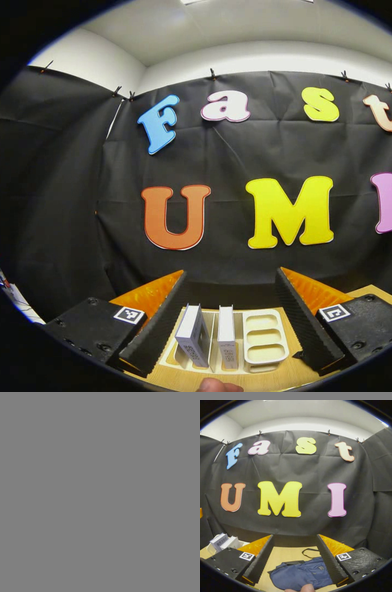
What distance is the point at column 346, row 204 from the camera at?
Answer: 483 millimetres
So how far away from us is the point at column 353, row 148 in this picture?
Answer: 463 millimetres
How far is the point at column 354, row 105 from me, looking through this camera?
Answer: 442 millimetres
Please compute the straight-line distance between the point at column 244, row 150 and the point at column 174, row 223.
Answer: 417 millimetres
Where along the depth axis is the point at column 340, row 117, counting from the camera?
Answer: 499 millimetres
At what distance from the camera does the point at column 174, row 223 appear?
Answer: 668 millimetres
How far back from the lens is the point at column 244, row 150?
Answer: 618 millimetres
